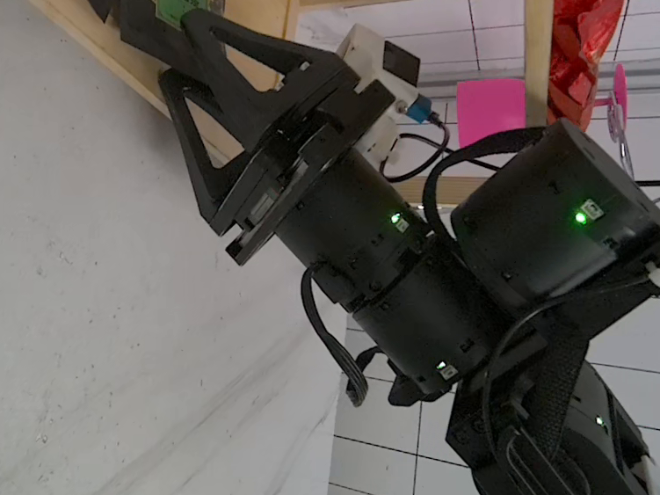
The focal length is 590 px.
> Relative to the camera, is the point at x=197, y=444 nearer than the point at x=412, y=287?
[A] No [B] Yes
A
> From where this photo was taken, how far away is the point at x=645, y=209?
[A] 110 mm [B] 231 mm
B
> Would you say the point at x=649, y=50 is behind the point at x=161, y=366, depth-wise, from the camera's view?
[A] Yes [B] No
A
